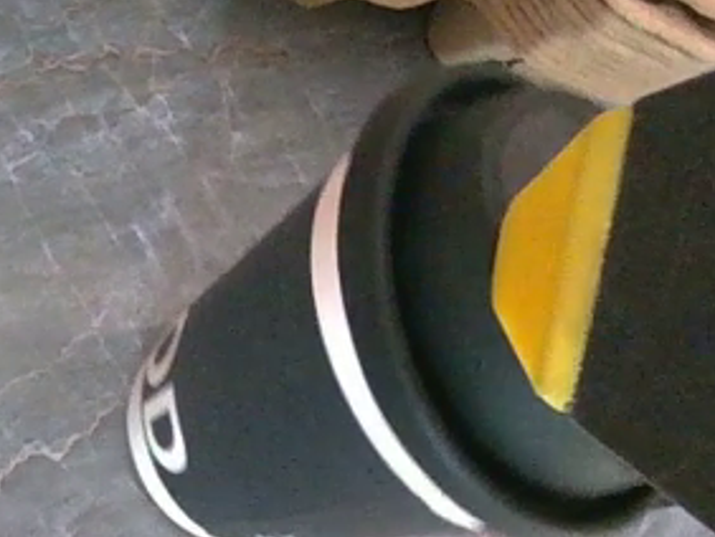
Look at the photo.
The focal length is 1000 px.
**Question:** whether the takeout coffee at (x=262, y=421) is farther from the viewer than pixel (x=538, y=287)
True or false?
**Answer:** True

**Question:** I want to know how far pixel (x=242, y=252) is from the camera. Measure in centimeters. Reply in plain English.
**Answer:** It's roughly 28.6 centimetres from the lens.

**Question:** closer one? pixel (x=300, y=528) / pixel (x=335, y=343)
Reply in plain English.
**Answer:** Should be pixel (x=335, y=343).

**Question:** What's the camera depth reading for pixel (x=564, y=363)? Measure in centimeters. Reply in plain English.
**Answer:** Estimated at 11.4 centimetres.

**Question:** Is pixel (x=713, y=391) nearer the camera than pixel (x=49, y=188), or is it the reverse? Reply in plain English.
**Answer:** Pixel (x=713, y=391) is nearer.

